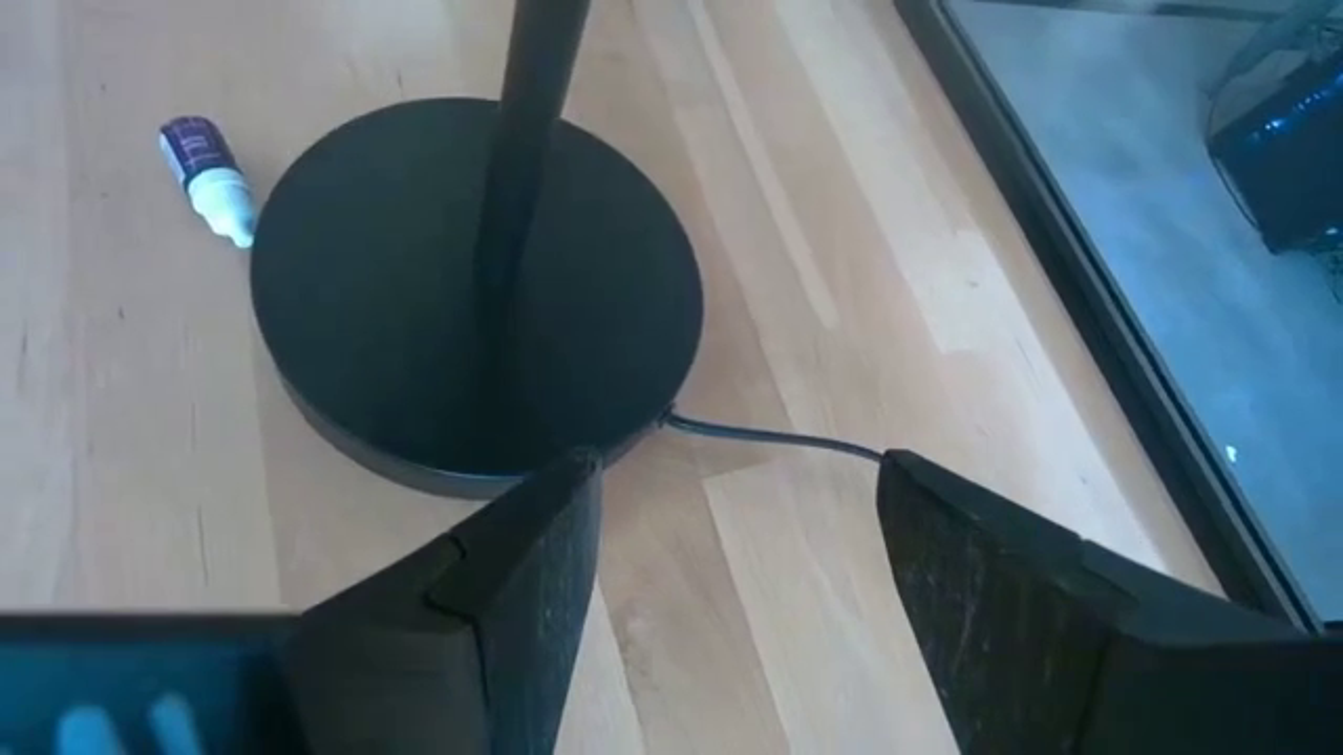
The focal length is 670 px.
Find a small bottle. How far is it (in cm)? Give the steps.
Pixel: (194, 145)
Edge pixels: (189, 195), (238, 168)
Size in pixels = √((238 - 189)² + (195 - 168)²) = 56 px
Actual size ≈ 1.8 cm
Depth = focal length · actual size / size in pixels = 670 · 1.8 / 56 = 21.5 cm
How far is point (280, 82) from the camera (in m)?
0.268
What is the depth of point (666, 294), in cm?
25.2
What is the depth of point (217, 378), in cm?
21.5
